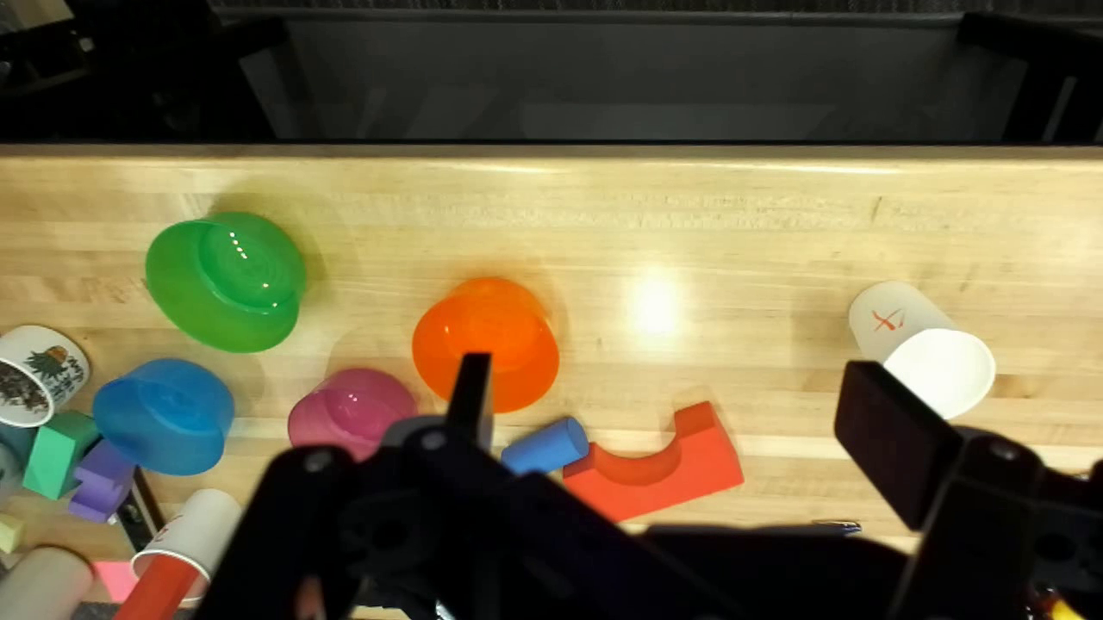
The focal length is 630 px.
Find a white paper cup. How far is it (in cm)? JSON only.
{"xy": [40, 354], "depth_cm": 56.1}
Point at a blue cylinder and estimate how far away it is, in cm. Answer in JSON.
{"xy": [557, 444], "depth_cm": 56.6}
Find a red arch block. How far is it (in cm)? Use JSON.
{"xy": [626, 487], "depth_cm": 58.2}
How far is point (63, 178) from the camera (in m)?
0.494
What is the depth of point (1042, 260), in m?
0.479
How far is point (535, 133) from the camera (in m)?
1.422
